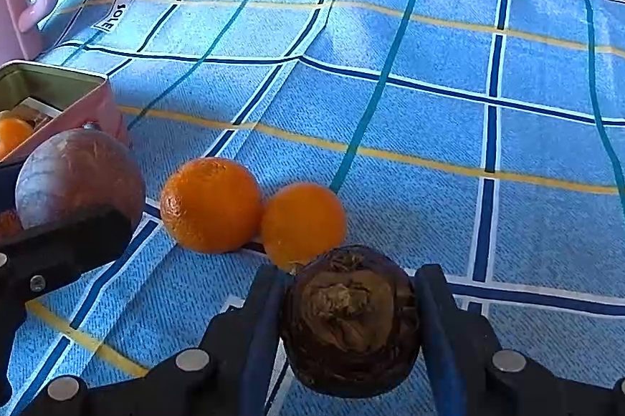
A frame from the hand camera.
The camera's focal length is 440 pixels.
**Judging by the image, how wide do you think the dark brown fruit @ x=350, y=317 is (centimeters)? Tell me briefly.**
3.4 centimeters

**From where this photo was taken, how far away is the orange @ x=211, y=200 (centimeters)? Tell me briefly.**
17.7 centimeters, roughly.

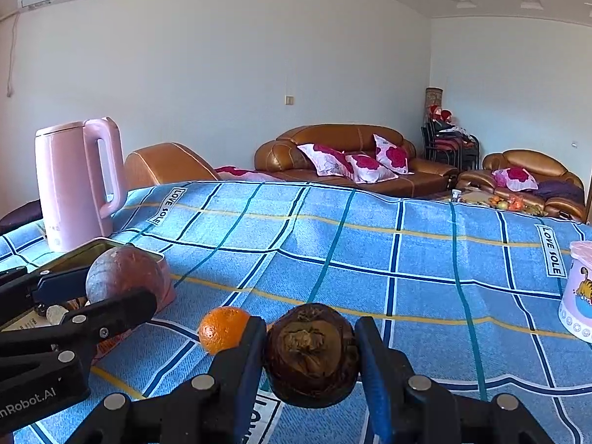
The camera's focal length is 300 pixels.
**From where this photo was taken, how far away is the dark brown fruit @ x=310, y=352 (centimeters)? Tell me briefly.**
10.0 centimeters, roughly.

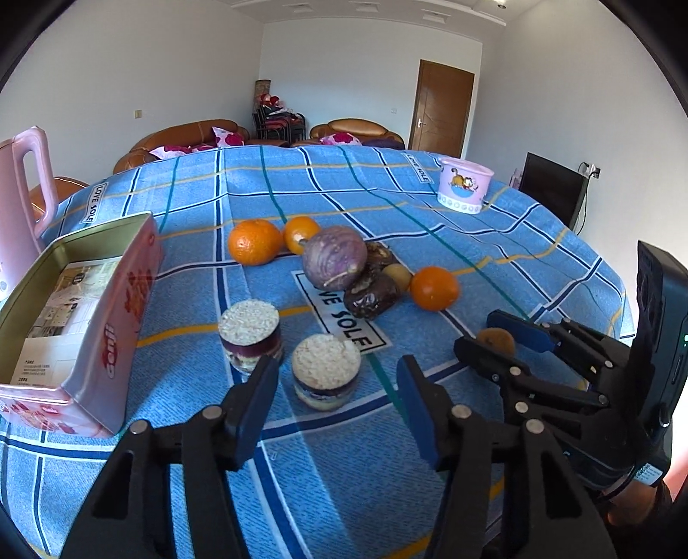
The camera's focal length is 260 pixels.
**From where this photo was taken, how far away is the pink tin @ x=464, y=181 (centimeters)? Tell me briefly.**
36.8 centimeters, roughly.

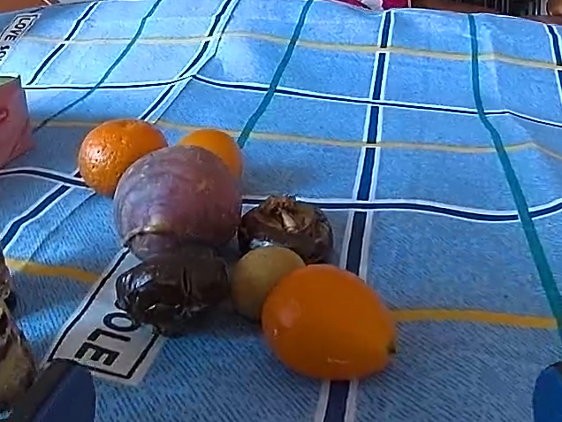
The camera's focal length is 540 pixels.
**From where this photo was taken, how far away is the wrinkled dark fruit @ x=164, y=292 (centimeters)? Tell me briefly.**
16.2 centimeters, roughly.

